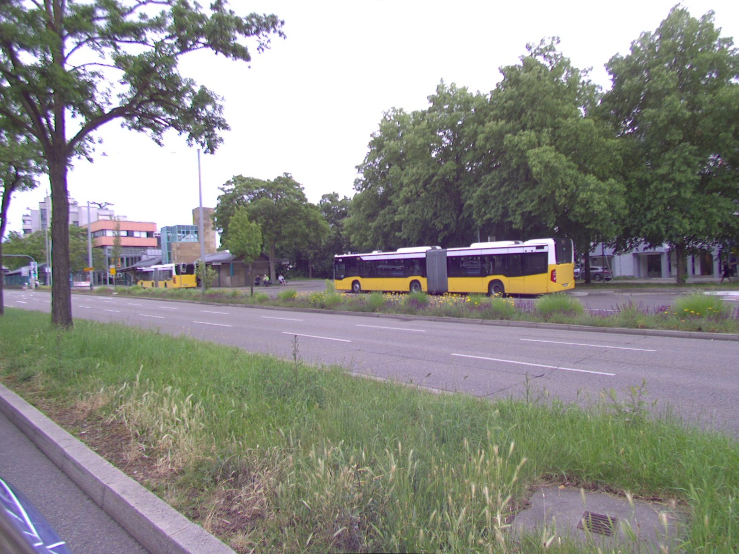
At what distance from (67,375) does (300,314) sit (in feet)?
54.0

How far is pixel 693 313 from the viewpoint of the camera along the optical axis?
12051 mm

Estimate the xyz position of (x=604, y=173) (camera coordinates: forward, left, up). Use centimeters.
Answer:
(2532, -1312, 564)

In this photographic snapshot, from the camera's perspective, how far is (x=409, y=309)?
18.2 meters

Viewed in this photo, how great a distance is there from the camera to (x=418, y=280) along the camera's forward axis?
2945 cm

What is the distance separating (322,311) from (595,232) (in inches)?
653

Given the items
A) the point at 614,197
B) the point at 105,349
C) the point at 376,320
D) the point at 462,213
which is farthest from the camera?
the point at 462,213

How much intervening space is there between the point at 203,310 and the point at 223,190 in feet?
92.6

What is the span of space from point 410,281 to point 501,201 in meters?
7.51

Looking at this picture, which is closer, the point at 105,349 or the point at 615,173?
the point at 105,349

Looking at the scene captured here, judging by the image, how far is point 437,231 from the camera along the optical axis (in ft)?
113

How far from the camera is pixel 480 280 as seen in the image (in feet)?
85.4

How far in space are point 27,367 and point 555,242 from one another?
21.7 metres

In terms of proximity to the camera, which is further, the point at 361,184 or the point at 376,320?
the point at 361,184

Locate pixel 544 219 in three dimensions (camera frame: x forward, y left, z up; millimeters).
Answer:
(25585, -9830, 3171)

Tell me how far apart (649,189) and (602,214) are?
489 cm

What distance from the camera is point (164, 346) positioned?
8.52 m

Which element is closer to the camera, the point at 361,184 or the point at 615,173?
the point at 615,173

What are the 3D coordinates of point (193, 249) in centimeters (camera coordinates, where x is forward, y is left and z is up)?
(7009, 2643, 392)

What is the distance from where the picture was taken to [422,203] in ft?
105

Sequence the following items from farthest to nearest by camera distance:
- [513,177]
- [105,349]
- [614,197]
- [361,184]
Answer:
[361,184], [513,177], [614,197], [105,349]

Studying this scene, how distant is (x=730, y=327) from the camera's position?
36.8 feet

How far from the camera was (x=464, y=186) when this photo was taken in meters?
31.4
